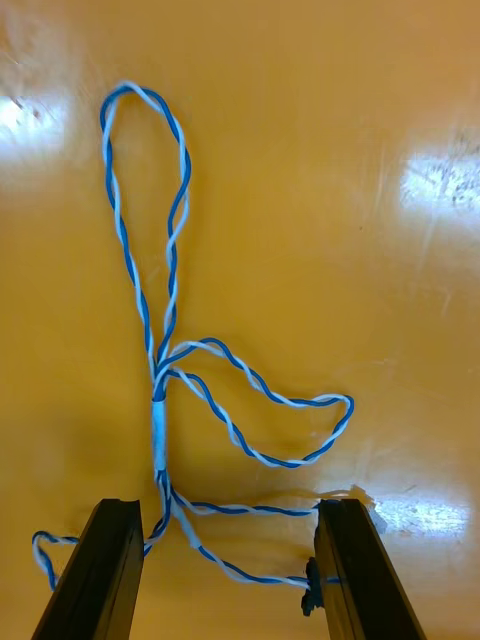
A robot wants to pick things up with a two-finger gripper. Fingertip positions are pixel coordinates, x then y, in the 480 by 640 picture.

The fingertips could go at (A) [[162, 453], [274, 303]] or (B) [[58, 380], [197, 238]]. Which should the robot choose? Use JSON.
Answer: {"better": "A", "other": "misses"}

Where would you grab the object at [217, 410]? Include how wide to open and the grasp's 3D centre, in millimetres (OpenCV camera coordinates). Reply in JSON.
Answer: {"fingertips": [[161, 418], [254, 367]], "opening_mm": 29, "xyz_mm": [-7, 20, 107]}

